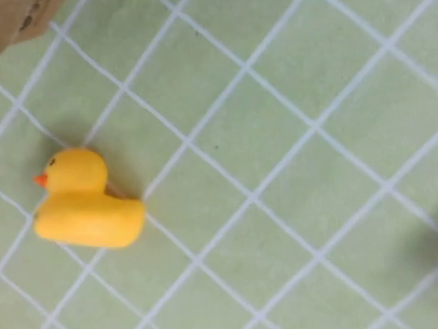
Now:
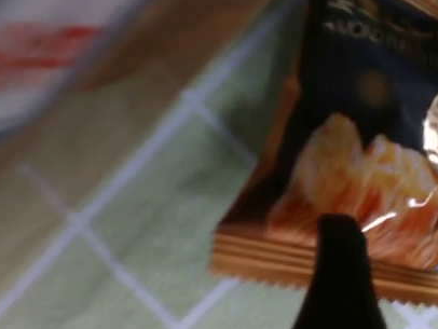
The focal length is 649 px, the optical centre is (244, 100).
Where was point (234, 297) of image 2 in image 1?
out of view
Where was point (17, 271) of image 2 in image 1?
out of view
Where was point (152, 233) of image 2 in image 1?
out of view
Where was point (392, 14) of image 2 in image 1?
out of view
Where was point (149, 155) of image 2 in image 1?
out of view
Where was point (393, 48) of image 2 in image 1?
out of view
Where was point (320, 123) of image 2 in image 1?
out of view
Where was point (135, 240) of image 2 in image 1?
out of view
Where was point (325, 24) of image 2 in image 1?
out of view
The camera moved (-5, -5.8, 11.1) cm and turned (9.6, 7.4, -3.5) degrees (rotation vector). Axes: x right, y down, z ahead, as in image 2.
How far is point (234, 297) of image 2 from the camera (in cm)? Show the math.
Same point in image 1: out of view, so can't triangulate
Estimated depth ≈ 17.8 cm
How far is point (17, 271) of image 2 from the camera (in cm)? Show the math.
Same point in image 1: out of view, so can't triangulate
Estimated depth ≈ 19.2 cm
